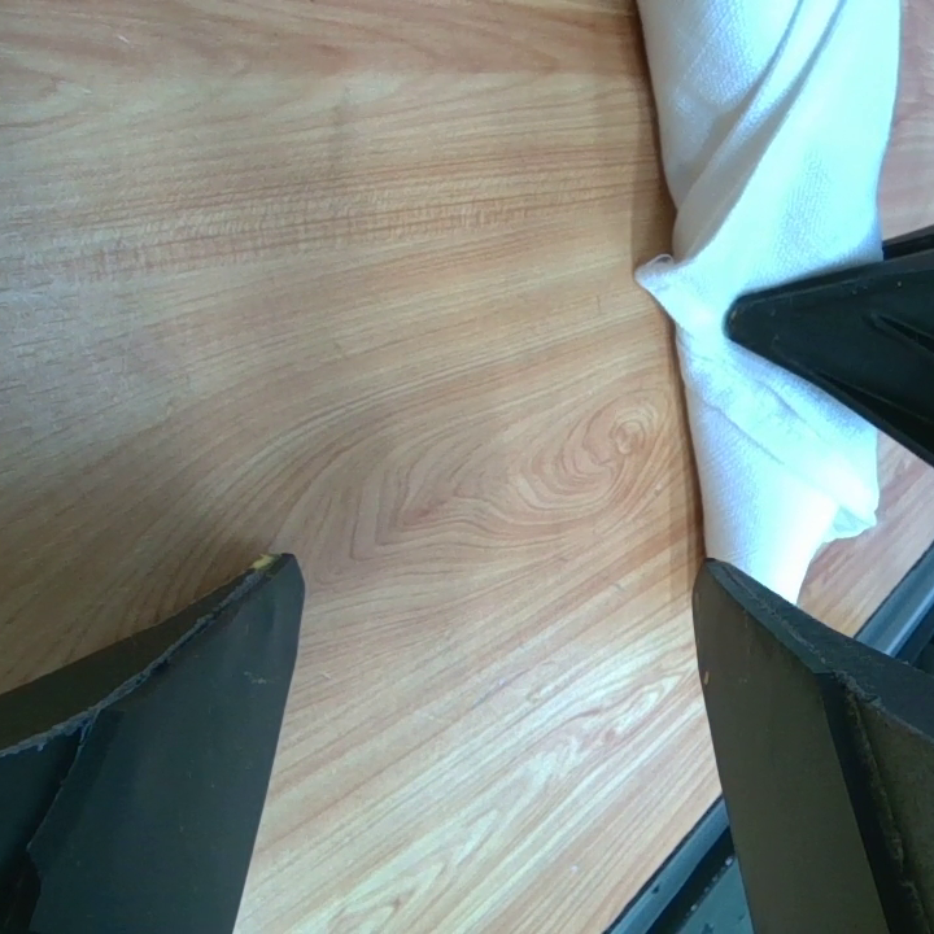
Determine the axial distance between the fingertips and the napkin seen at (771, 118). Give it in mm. 112
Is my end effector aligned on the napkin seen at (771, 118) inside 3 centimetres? Nope
